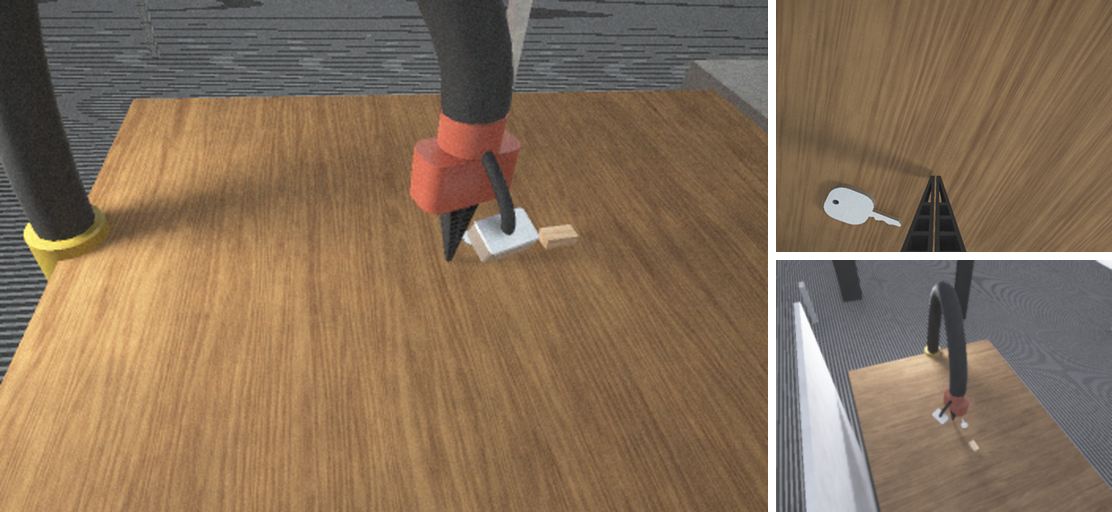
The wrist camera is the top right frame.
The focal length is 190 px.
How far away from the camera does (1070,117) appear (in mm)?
100

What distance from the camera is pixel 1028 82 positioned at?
0.09 metres

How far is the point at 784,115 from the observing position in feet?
0.31

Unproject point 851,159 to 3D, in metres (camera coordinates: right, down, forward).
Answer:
(-0.052, 0.019, 0.106)

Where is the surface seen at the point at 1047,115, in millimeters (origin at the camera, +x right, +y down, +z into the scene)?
(54, -5, 99)

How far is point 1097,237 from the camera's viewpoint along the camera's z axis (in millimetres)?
139

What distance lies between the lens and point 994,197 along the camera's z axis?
0.397 ft

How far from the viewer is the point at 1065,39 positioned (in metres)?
0.09

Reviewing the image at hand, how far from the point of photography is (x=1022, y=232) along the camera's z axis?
13.5cm

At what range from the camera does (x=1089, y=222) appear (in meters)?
0.13

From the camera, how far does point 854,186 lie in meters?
0.11

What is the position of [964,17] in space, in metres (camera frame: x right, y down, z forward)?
(0.009, -0.046, 0.080)
